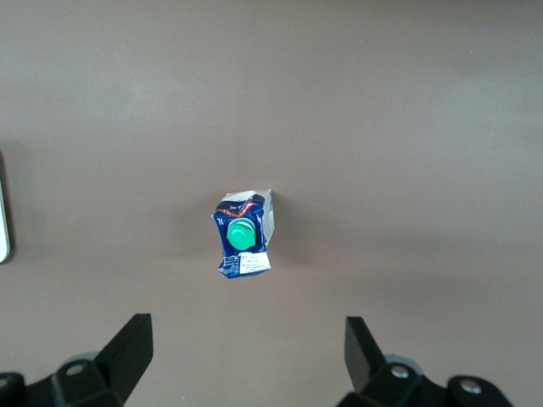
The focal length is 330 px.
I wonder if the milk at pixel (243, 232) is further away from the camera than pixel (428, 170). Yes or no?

no

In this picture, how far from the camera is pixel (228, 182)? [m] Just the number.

0.549

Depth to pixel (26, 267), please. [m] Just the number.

0.585

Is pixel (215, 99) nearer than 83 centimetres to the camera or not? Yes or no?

yes

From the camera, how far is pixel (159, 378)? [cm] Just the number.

61.7

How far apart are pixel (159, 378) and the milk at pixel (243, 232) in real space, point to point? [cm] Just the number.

44.3

